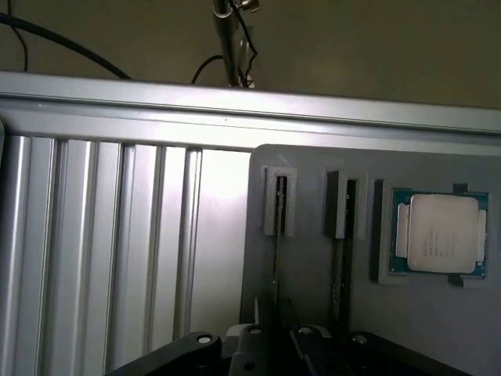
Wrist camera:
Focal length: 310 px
Q: Confirm or deny: the processor lid at 440,233 is wider than 0.72 in.
A: yes
Q: Find the distance between the processor lid at 440,233 and the camera. (Unit: inches) Round it.
A: 7 in
